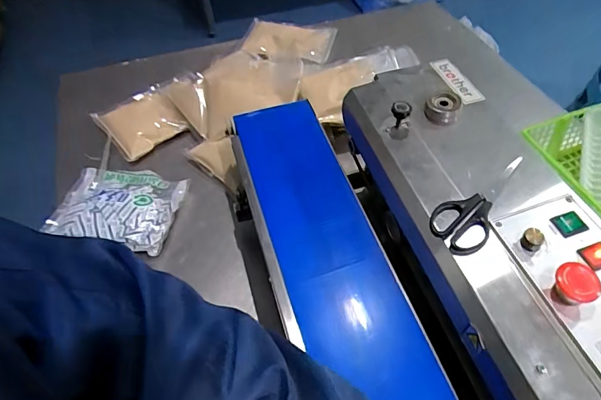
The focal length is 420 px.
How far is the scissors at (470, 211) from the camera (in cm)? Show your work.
Opposite edges: (430, 216), (522, 160)
Actual size across the view: about 12.3 cm
Size in pixels = sqrt((522 - 430)^2 + (216 - 160)^2) = 108 px
Distance from the camera = focal length * actual size / size in pixels = 420 * 12.3 / 108 = 47.8 cm
